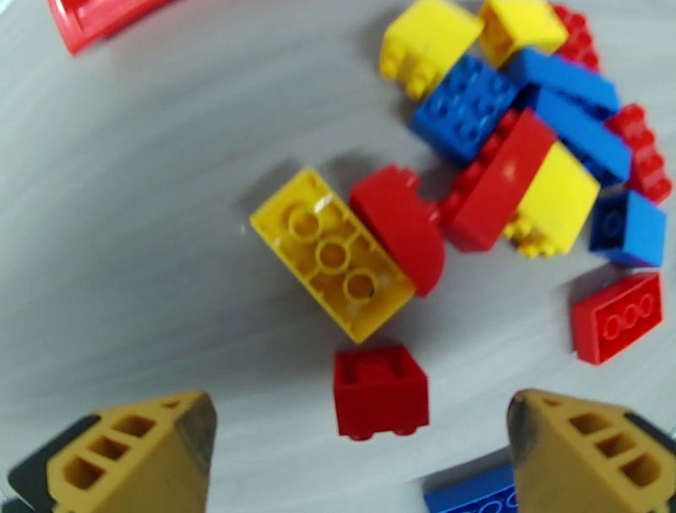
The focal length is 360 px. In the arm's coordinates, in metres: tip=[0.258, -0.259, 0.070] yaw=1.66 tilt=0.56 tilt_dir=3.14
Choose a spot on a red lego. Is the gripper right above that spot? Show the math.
Red lego: pixel (381, 396)
Where the gripper would land: (357, 398)
Gap right in the image: about 0.008 m
Gap up in the image: about 0.000 m
Image right, in the arm's axes = (cos(yaw), sin(yaw)) = (cos(1.66), sin(1.66)) = (-0.089, 0.996)
Image up, in the arm's axes = (-sin(yaw), cos(yaw)) = (-0.996, -0.089)
Move = gap right * image right + gap up * image up = 0.008 * (-0.089, 0.996) + 0.000 * (-0.996, -0.089) = (-0.001, 0.008) m
New position = tip + move = (0.258, -0.259) + (-0.001, 0.008) = (0.257, -0.251) m
Length of the move = sqrt((-0.001)^2 + 0.008^2) = 0.008 m
Lined up (within 0.02 m)? 0.008 < 0.02, so yes
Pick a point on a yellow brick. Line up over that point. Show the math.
Yellow brick: pixel (430, 36)
Where the gripper would land: (357, 398)
Gap right in the image: about 0.033 m
Gap up in the image: about 0.143 m
Image right, in the arm's axes = (cos(yaw), sin(yaw)) = (cos(1.66), sin(1.66)) = (-0.089, 0.996)
Image up, in the arm's axes = (-sin(yaw), cos(yaw)) = (-0.996, -0.089)
Move = gap right * image right + gap up * image up = 0.033 * (-0.089, 0.996) + 0.143 * (-0.996, -0.089) = (-0.145, 0.020) m
New position = tip + move = (0.258, -0.259) + (-0.145, 0.020) = (0.113, -0.239) m
Length of the move = sqrt((-0.145)^2 + 0.020^2) = 0.146 m
Already lined up (within 0.02 m)? 0.146 >= 0.02, so no
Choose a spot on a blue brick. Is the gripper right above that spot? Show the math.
Blue brick: pixel (460, 113)
Where the gripper would land: (357, 398)
Gap right in the image: about 0.047 m
Gap up in the image: about 0.110 m
Image right, in the arm's axes = (cos(yaw), sin(yaw)) = (cos(1.66), sin(1.66)) = (-0.089, 0.996)
Image up, in the arm's axes = (-sin(yaw), cos(yaw)) = (-0.996, -0.089)
Move = gap right * image right + gap up * image up = 0.047 * (-0.089, 0.996) + 0.110 * (-0.996, -0.089) = (-0.114, 0.037) m
New position = tip + move = (0.258, -0.259) + (-0.114, 0.037) = (0.144, -0.222) m
Length of the move = sqrt((-0.114)^2 + 0.037^2) = 0.120 m
Lined up (within 0.02 m)? 0.120 >= 0.02, so no
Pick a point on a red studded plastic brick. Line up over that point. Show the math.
Red studded plastic brick: pixel (611, 319)
Where the gripper would land: (357, 398)
Gap right in the image: about 0.135 m
Gap up in the image: about 0.015 m
Image right, in the arm's axes = (cos(yaw), sin(yaw)) = (cos(1.66), sin(1.66)) = (-0.089, 0.996)
Image up, in the arm's axes = (-sin(yaw), cos(yaw)) = (-0.996, -0.089)
Move = gap right * image right + gap up * image up = 0.135 * (-0.089, 0.996) + 0.015 * (-0.996, -0.089) = (-0.027, 0.133) m
New position = tip + move = (0.258, -0.259) + (-0.027, 0.133) = (0.231, -0.126) m
Length of the move = sqrt((-0.027)^2 + 0.133^2) = 0.136 m
Already lined up (within 0.02 m)? 0.136 >= 0.02, so no
